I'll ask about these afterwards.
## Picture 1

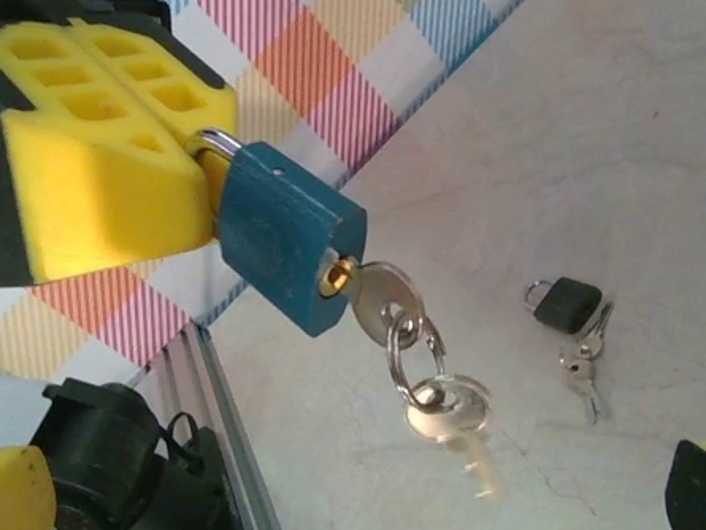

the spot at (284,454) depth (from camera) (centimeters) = 47
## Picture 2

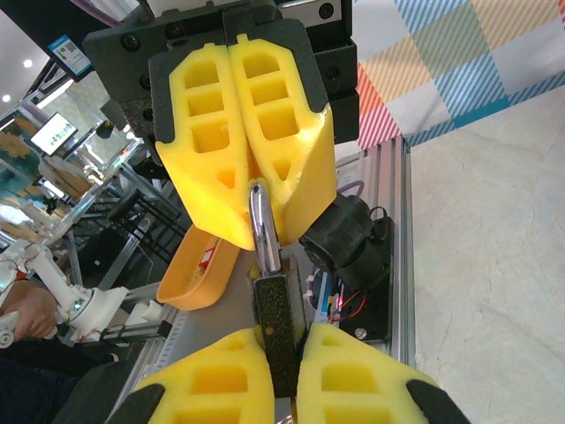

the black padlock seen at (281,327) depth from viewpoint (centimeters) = 7
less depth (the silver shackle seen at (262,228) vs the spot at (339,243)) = silver shackle seen at (262,228)
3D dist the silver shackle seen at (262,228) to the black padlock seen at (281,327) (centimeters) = 2
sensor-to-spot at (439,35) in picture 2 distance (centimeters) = 53
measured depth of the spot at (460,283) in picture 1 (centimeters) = 46
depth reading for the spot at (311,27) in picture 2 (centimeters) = 13
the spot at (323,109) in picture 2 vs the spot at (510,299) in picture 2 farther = spot at (510,299) in picture 2
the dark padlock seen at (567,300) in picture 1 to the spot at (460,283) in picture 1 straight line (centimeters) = 11
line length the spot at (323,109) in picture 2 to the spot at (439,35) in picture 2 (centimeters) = 55
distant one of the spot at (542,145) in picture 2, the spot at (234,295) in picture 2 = spot at (234,295) in picture 2
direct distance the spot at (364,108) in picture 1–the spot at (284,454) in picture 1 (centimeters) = 43
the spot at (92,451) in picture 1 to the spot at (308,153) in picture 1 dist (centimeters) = 44
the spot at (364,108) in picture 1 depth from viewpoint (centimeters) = 74
